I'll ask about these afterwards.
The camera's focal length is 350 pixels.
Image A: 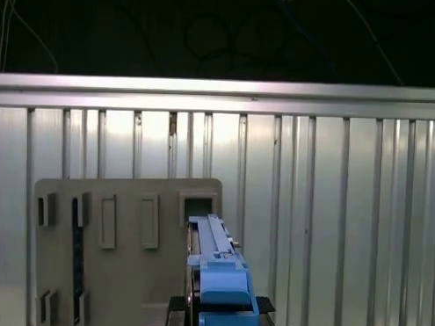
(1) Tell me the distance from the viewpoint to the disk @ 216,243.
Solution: Approx. 0.173 meters.
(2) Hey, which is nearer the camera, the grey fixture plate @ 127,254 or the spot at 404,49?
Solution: The grey fixture plate @ 127,254.
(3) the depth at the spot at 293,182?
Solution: Approx. 0.411 meters.
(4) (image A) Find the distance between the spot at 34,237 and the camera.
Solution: Approx. 0.378 meters.
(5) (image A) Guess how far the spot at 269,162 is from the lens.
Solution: Approx. 0.407 meters.
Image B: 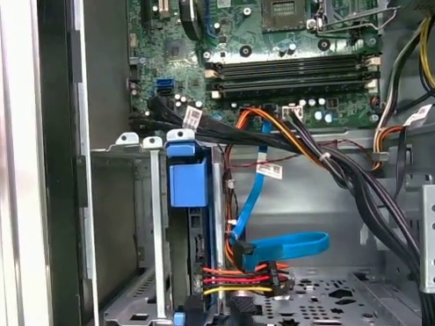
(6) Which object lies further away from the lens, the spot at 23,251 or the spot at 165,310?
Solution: The spot at 23,251.
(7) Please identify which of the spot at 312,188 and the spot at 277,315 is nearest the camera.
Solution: The spot at 277,315.
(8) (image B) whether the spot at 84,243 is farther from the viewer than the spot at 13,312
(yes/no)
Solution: No.
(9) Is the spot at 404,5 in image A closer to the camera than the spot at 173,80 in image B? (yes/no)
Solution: No.
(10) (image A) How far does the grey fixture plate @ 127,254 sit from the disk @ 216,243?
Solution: Approx. 0.235 meters.
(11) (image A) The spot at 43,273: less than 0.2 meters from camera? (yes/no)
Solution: No.
